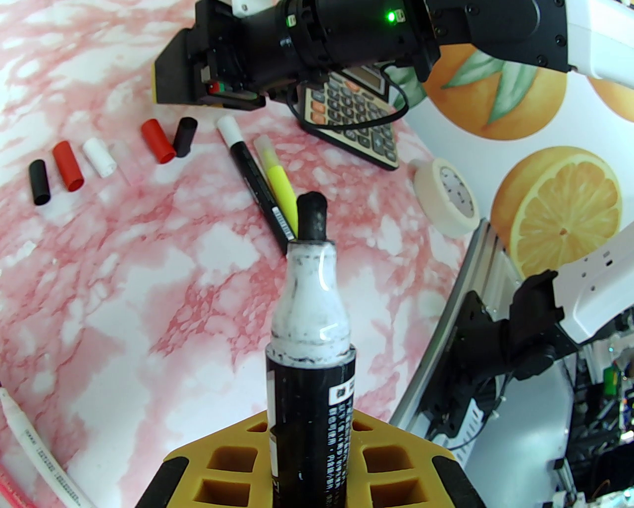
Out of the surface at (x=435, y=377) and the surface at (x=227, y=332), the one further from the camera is the surface at (x=435, y=377).
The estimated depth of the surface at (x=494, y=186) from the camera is 521mm.
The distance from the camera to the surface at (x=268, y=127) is 320mm.
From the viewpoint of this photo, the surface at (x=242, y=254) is 249mm away.
